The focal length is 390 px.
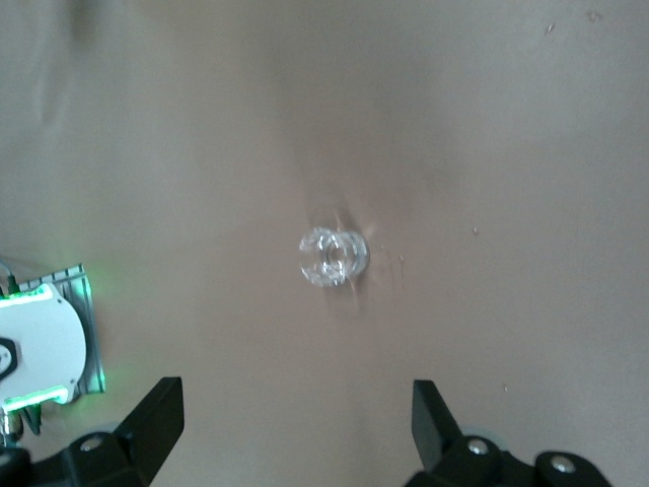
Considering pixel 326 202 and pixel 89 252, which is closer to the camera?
pixel 326 202

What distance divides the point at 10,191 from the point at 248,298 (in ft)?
1.80

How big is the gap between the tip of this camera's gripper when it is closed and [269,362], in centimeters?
29.1

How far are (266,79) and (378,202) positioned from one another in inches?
7.50

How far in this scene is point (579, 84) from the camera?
296 millimetres

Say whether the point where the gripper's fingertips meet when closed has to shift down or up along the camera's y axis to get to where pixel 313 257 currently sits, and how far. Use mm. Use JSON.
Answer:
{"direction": "up", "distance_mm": 47}

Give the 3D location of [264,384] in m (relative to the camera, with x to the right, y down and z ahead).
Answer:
(-0.071, 0.158, 0.445)

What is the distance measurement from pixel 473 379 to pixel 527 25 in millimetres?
296

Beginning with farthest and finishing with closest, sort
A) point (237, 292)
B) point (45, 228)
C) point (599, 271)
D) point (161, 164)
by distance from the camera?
point (45, 228), point (161, 164), point (237, 292), point (599, 271)

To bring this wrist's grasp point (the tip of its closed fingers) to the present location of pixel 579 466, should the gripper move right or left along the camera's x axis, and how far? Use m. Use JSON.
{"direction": "right", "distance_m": 0.071}

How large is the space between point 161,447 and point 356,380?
28.2cm

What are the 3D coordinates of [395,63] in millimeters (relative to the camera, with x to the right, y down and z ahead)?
(64, -168, 361)

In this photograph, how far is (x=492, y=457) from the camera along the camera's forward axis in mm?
100

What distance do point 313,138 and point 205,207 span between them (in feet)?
0.54

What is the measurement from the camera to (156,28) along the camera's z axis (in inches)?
19.94

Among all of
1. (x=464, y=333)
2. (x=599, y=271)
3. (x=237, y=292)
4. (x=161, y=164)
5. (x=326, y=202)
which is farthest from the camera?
(x=161, y=164)

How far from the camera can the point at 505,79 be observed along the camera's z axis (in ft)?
1.05

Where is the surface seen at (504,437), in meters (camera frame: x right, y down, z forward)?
(0.150, 0.163, 0.329)

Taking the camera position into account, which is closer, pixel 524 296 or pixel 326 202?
pixel 524 296

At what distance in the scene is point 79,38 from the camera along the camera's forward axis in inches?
22.90

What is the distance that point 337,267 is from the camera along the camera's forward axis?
39.3cm

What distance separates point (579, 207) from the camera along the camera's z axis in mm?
299

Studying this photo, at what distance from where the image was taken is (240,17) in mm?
442

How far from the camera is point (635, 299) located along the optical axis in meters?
0.28

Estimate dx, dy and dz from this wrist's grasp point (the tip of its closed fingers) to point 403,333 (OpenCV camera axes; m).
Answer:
(0.082, 0.023, 0.203)

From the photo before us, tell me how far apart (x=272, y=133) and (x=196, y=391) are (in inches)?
13.05

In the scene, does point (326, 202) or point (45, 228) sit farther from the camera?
point (45, 228)
